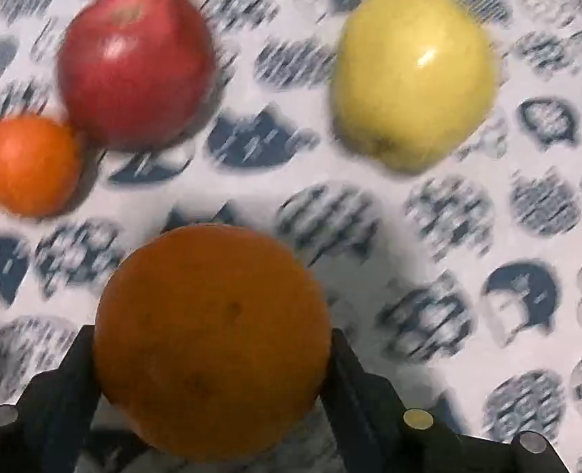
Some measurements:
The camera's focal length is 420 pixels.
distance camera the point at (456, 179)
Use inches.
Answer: 7.1 in.
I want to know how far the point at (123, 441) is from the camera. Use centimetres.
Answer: 12.8 cm.
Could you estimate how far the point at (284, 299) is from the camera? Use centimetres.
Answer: 9.3 cm.
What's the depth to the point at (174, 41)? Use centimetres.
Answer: 13.7 cm.
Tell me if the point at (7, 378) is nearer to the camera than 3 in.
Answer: No.
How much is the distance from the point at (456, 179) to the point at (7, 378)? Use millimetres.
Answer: 210 mm.
